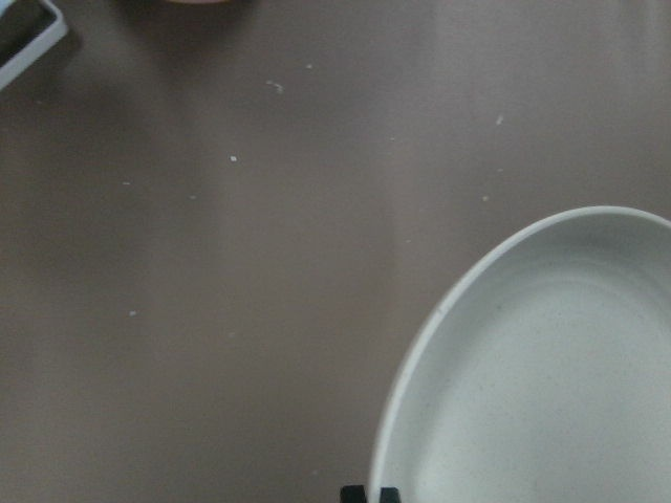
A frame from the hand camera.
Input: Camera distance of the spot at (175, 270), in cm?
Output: Depth: 29.6 cm.
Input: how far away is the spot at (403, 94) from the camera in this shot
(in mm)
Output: Roughly 340 mm from the viewpoint.
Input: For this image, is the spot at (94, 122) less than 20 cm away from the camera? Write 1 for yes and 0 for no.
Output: 0
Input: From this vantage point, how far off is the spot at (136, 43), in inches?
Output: The depth is 11.6 in.
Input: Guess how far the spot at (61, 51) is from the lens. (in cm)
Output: That's 28.4 cm.
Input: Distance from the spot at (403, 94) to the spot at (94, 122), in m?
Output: I'd say 0.199 m.
